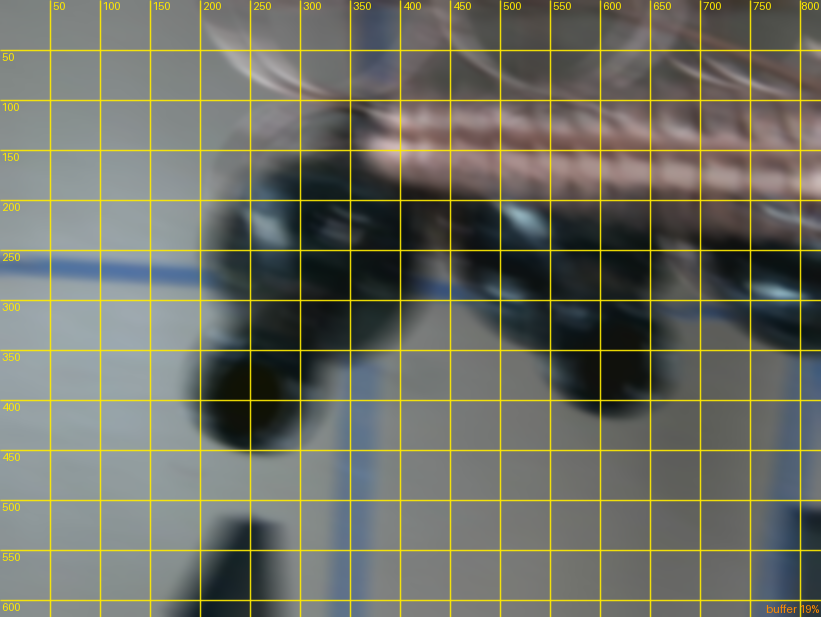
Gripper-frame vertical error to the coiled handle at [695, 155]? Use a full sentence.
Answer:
Viewed through the wrist-mounted camera, the coiled handle at [695, 155] is displaced vertically from the gripper's boresight by 2.8 inches up.
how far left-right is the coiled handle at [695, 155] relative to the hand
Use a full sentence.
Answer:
The side-to-side move that centers the gripper on the coiled handle at [695, 155] is 1.1 inches right.
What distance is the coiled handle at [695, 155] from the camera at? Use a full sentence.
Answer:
In this image, the depth of the coiled handle at [695, 155] is roughly 5.9 inches.
